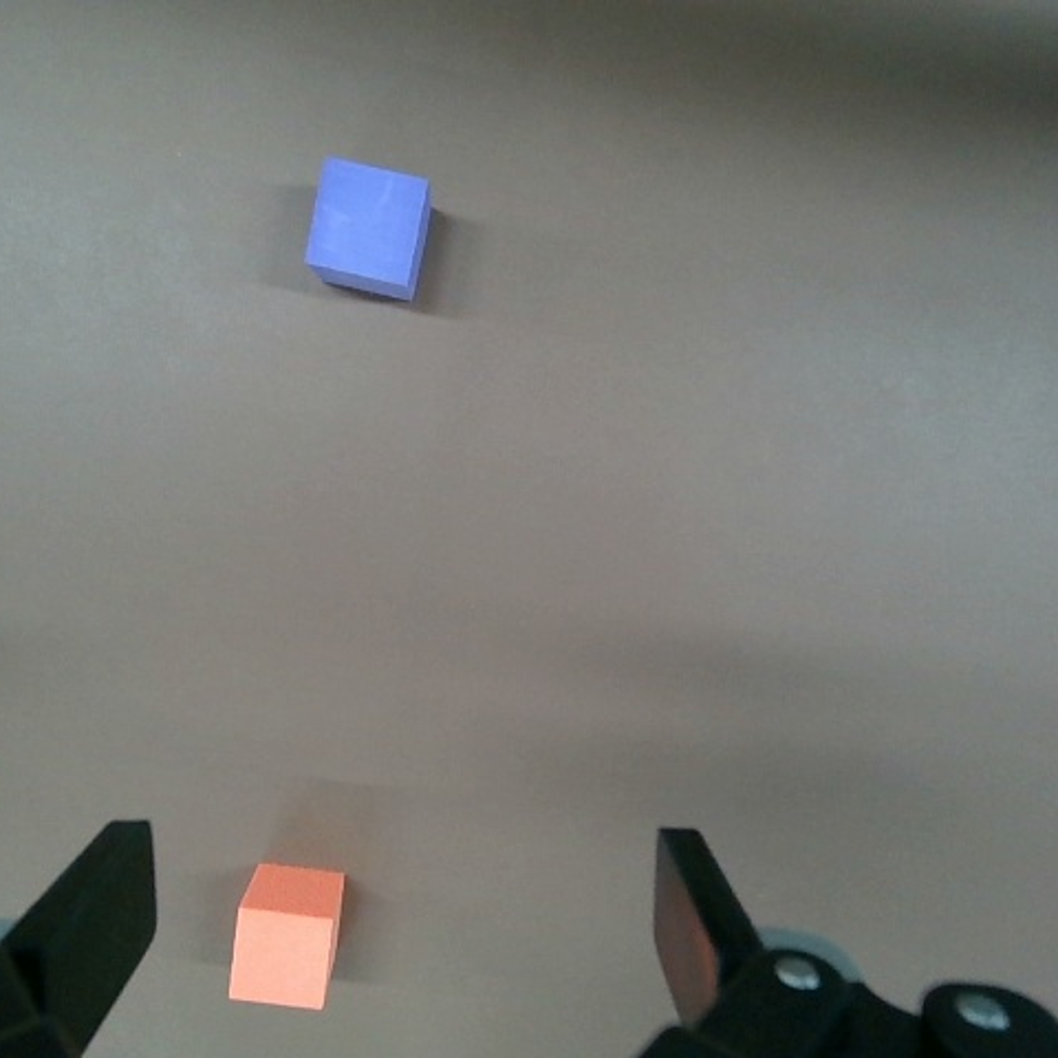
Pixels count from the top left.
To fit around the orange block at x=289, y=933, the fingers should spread 0.066 m.
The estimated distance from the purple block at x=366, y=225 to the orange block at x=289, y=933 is 0.431 m.
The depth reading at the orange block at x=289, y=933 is 0.533 m.
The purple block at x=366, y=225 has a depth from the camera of 0.478 m.
